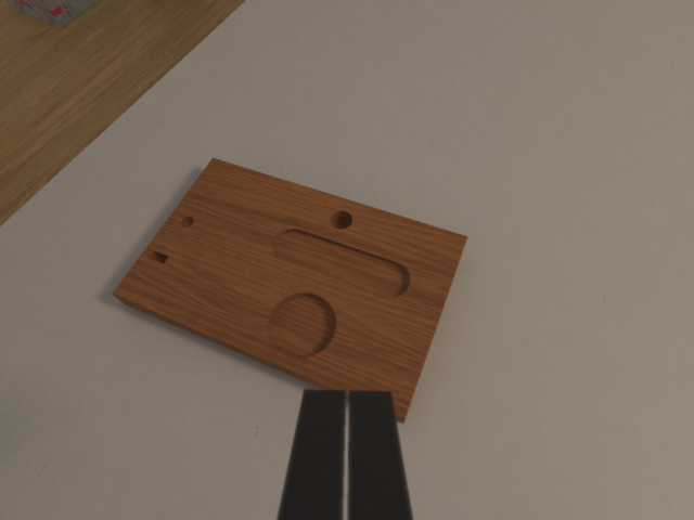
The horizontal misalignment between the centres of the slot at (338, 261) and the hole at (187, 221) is 10.5 cm.
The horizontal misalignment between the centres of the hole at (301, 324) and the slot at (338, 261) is 4.5 cm.
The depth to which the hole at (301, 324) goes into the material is 0.6 cm.
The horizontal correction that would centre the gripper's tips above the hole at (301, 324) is 7.9 cm.
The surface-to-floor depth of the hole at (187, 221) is 0.4 cm.
